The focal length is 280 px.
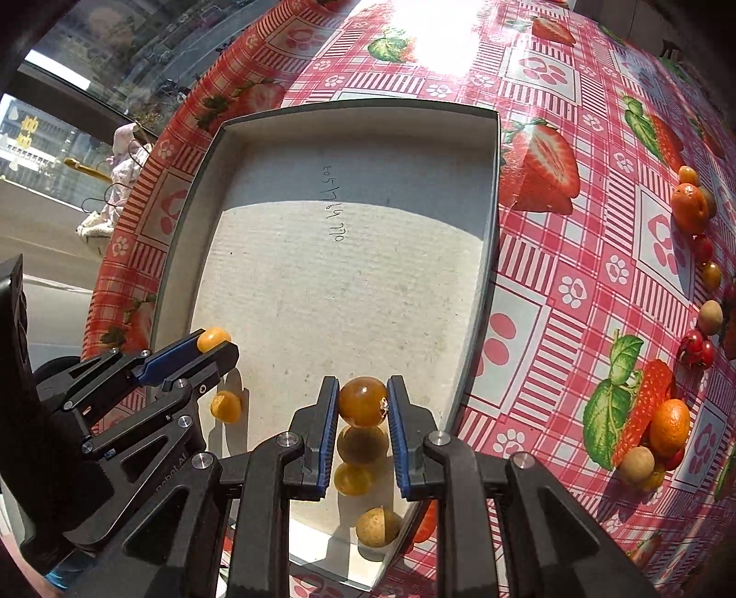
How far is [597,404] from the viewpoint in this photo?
0.382 feet

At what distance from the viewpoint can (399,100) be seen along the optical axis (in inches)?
5.15

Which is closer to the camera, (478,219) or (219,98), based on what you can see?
(478,219)

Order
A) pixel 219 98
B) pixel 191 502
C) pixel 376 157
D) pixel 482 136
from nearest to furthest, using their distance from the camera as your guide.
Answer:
pixel 191 502 < pixel 482 136 < pixel 376 157 < pixel 219 98

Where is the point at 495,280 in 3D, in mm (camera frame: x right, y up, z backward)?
(74, 19, -143)

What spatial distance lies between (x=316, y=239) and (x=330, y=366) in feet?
0.26

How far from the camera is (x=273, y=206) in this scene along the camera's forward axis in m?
0.18

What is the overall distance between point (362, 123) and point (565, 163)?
0.14m

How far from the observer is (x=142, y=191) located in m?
0.17

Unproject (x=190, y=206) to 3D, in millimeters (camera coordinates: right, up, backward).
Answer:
(-131, 83, -179)

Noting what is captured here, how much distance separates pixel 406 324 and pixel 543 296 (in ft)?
0.27

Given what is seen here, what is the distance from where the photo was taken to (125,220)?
169mm

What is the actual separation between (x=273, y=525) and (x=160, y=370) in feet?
0.45

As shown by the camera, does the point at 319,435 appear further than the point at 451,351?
No

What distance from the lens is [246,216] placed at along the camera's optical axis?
19.1 cm

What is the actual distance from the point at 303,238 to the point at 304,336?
6.2cm

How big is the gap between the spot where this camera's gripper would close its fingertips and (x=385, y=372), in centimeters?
2.6

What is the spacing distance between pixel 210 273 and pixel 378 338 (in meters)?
0.14

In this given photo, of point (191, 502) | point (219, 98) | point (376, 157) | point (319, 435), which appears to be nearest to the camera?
point (191, 502)

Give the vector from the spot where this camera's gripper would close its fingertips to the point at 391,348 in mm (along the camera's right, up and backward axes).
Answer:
(15, 18, -23)

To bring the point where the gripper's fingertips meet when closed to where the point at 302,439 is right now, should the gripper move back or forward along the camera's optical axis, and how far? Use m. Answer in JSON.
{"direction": "back", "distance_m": 0.052}

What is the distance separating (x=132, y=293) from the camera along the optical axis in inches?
7.83

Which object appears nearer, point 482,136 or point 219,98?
point 482,136

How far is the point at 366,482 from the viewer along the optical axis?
13.6cm

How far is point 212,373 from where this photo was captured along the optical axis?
139 mm

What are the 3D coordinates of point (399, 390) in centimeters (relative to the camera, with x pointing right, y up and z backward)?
(1.5, -2.9, -10.5)

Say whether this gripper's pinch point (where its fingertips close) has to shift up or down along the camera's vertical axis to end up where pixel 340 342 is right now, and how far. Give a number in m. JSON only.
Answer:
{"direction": "up", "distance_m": 0.021}
